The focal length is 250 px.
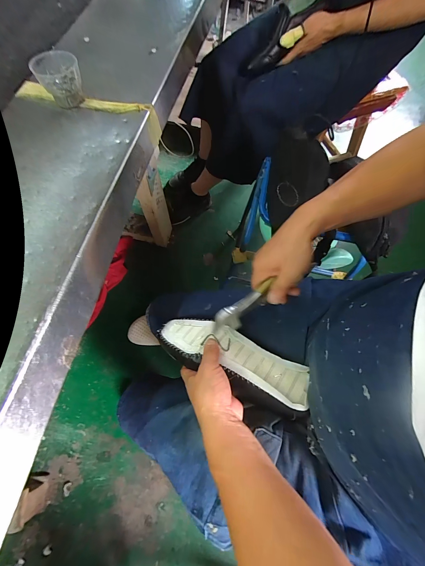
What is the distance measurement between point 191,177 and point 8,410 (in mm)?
1102

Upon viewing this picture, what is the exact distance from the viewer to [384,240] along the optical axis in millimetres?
517

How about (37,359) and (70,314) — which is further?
(70,314)

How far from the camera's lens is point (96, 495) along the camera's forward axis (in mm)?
787

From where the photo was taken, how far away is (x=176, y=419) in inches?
15.06

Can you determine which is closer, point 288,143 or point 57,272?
point 57,272

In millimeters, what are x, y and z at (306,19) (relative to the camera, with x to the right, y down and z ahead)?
(242, -681, 643)

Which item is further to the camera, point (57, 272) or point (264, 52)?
point (264, 52)

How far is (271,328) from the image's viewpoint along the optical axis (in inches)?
16.28

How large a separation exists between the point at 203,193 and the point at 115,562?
1.261 meters

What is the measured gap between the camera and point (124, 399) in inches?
16.88

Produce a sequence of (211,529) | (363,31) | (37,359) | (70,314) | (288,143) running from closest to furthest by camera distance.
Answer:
1. (37,359)
2. (70,314)
3. (211,529)
4. (288,143)
5. (363,31)

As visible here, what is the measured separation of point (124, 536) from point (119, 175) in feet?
3.328

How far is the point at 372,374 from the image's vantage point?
243 millimetres

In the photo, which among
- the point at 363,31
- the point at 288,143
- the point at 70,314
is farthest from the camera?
the point at 363,31

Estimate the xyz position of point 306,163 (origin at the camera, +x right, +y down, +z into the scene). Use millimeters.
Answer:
(218, -277, 579)

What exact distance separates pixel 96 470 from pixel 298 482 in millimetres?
776

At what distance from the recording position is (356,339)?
0.275 m

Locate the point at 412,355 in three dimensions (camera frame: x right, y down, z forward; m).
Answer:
(0.178, 0.065, 0.221)

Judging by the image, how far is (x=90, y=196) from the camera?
337 millimetres

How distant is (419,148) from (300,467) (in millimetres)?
428

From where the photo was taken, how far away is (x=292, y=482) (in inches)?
12.46

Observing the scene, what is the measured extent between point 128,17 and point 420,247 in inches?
56.01
